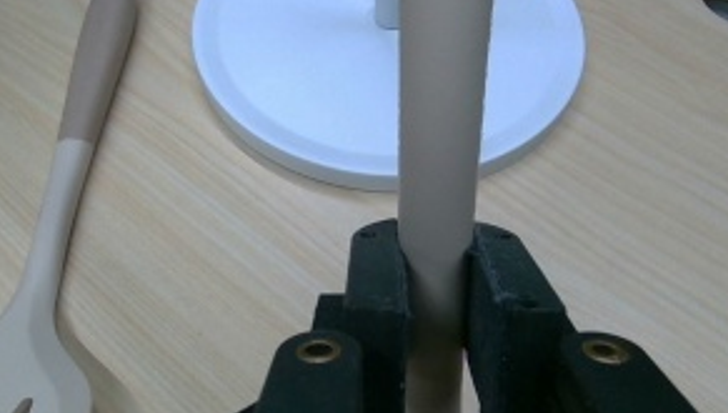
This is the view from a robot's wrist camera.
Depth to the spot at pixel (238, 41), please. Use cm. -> 28.8
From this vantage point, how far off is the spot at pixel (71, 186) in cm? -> 24.4
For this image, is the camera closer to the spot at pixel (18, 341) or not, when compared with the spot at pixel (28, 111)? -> yes
